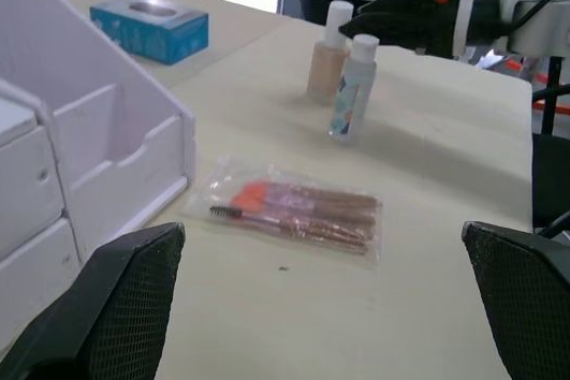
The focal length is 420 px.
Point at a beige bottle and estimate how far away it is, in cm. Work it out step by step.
Pixel: (331, 53)
Edges: (316, 101), (345, 1)
Size in pixels = √((345 - 316)² + (101 - 1)²) = 104 px
Real size ≈ 10.9 cm
Depth = focal length · real size / size in pixels = 420 · 10.9 / 104 = 44.0 cm
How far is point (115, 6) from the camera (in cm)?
51.8
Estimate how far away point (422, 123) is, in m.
0.463
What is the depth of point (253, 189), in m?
0.344
